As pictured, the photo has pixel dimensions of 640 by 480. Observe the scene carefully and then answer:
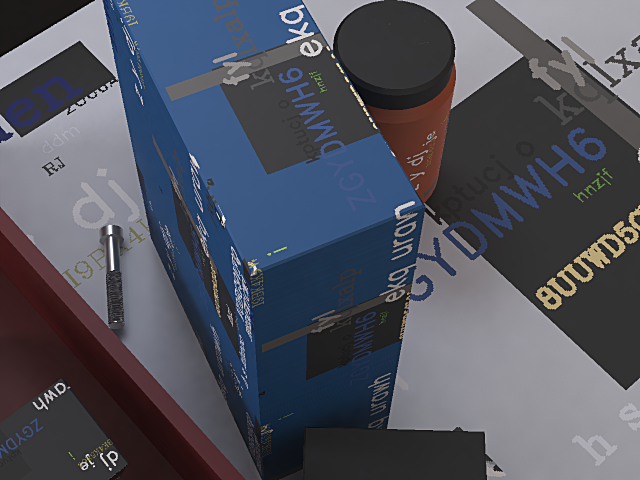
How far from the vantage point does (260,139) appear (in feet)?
1.35

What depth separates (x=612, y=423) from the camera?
0.58 meters

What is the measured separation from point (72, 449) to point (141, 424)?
7.7cm

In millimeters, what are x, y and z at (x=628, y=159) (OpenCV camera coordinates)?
(168, -44, 658)

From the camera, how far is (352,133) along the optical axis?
414 millimetres

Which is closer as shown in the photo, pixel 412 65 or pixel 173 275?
pixel 412 65

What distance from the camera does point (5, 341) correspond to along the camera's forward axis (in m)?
0.59

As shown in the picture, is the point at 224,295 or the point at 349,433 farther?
the point at 349,433

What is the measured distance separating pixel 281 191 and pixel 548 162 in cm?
29.0

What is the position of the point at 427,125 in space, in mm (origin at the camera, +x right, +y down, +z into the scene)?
(50, -54, 567)

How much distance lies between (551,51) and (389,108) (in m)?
0.18

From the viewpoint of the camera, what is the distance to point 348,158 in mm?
409

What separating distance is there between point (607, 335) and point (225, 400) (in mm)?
193

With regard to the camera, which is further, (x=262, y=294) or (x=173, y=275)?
(x=173, y=275)

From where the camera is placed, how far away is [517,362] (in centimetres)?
59.6

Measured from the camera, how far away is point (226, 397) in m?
0.57

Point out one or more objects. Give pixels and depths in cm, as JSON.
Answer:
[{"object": "bolt", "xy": [113, 273], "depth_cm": 60.6}]

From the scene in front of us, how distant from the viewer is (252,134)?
0.41 metres
